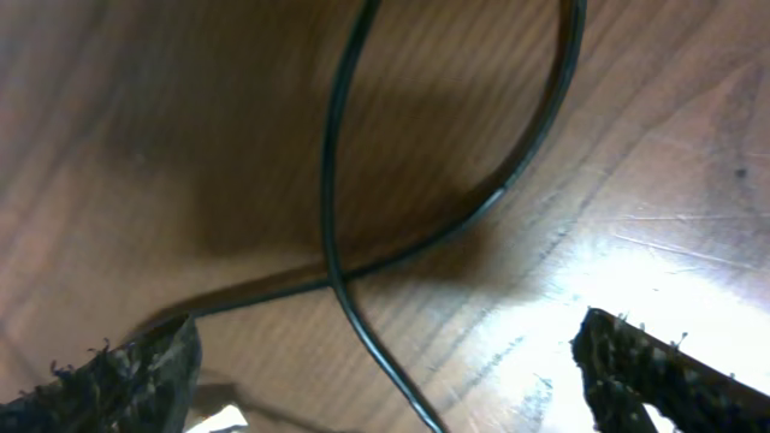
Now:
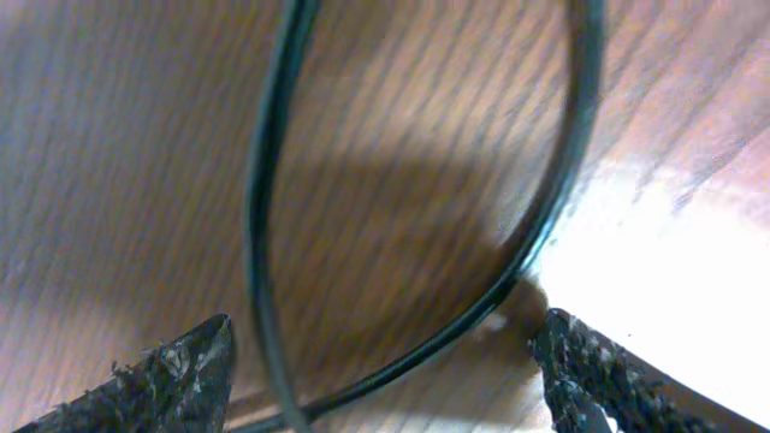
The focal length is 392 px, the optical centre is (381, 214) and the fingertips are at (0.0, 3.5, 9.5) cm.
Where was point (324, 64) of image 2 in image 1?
[382, 27]
